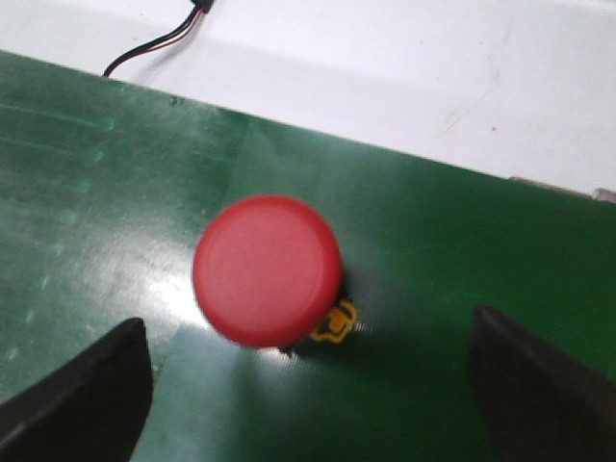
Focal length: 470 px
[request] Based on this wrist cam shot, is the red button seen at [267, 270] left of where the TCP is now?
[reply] yes
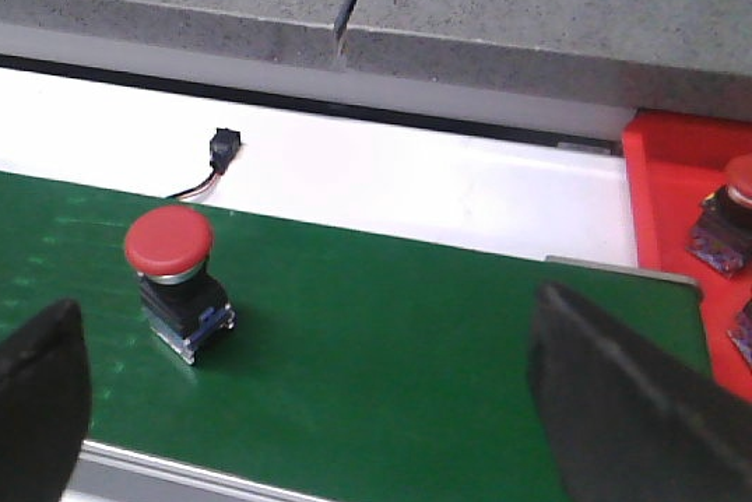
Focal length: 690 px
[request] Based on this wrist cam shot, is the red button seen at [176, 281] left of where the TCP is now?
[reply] yes
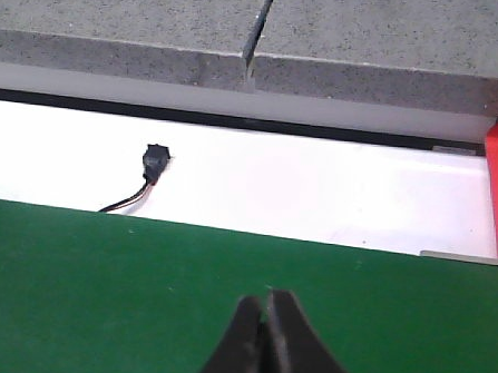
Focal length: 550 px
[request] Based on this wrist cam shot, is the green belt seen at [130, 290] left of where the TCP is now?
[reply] yes
